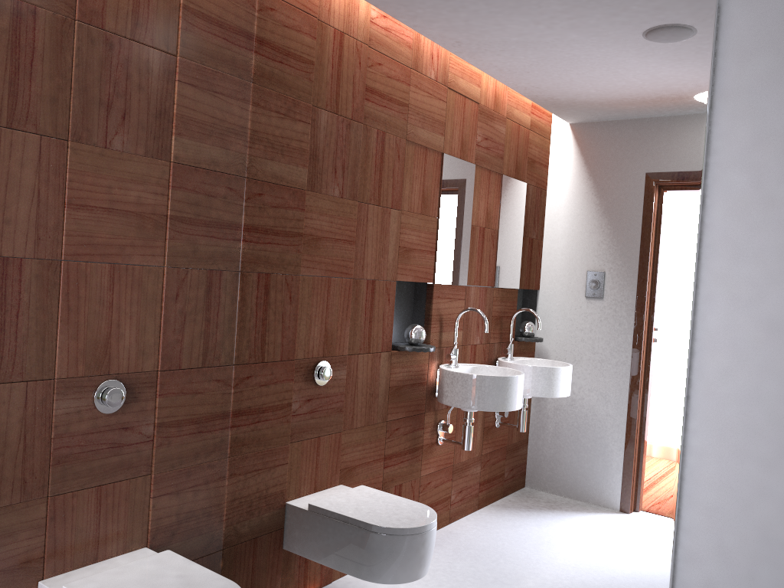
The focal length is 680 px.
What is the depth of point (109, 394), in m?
1.915
